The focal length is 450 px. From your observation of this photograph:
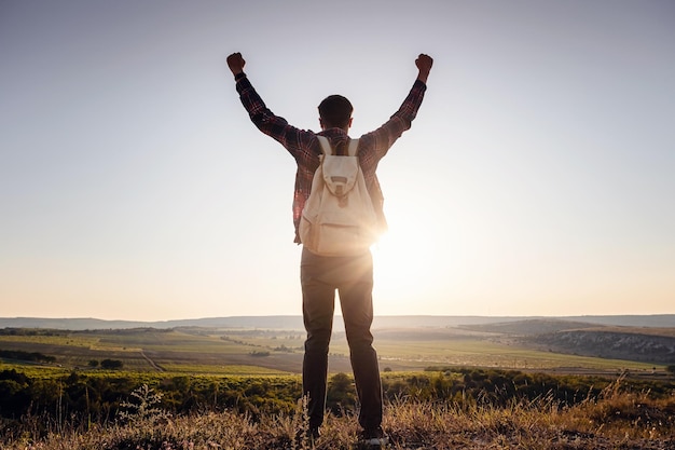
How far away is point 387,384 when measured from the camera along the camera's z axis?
113ft

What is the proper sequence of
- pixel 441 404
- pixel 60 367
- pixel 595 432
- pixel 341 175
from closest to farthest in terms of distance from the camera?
pixel 341 175 < pixel 595 432 < pixel 441 404 < pixel 60 367

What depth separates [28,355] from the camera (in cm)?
6700

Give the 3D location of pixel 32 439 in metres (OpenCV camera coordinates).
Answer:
(-2.37, 1.67, 3.53)

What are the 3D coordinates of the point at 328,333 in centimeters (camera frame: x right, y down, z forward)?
(-7, 79, 329)

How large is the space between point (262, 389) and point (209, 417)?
29.3 metres

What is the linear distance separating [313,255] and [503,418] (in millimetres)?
2532

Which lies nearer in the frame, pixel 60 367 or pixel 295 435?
pixel 295 435

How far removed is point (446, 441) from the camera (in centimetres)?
347

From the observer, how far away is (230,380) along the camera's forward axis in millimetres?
43438

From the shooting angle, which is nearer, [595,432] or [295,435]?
[295,435]

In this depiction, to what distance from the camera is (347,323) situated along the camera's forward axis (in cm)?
329

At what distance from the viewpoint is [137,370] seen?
61.2 m

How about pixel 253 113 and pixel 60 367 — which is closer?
pixel 253 113

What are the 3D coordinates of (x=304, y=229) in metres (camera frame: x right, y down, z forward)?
(-0.23, 0.03, 3.13)

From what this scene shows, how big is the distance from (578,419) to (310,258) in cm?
350

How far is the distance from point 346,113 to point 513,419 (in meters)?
3.12

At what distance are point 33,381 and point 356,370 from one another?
34775 mm

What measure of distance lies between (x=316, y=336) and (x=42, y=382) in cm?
3123

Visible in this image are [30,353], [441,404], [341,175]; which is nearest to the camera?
[341,175]

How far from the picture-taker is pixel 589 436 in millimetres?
3902

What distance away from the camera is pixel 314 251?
10.3 feet

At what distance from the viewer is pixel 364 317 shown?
10.6 feet
